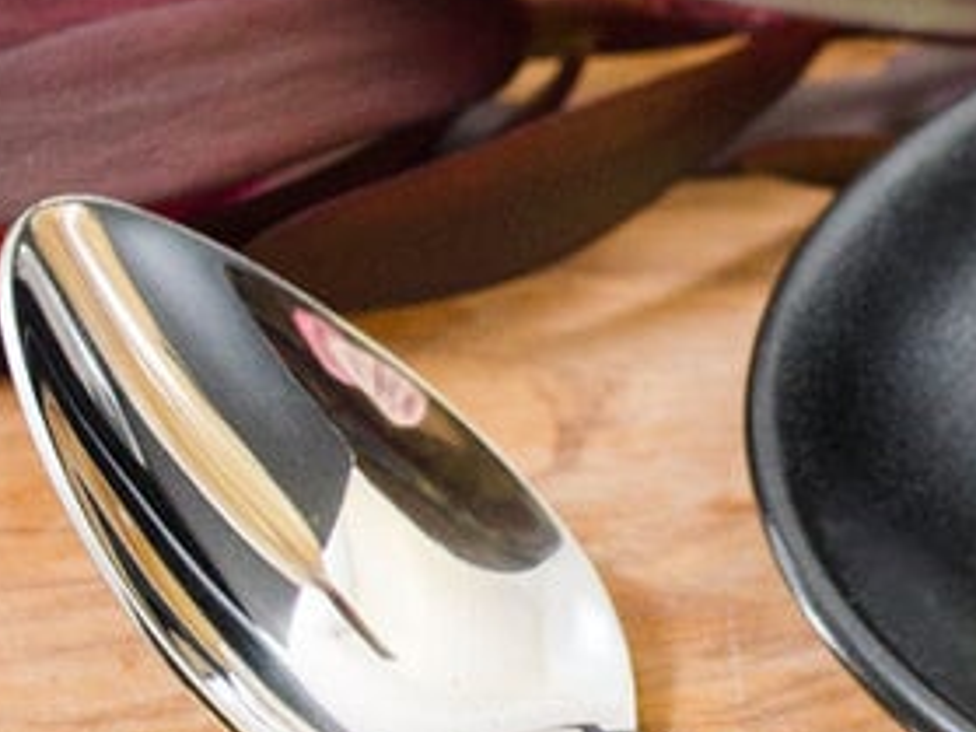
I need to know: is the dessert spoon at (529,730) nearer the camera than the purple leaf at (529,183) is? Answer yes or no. Yes
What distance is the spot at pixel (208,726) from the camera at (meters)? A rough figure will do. 0.38 meters
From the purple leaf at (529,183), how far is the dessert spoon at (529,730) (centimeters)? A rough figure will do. 8 centimeters
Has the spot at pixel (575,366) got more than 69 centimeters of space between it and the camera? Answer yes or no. No
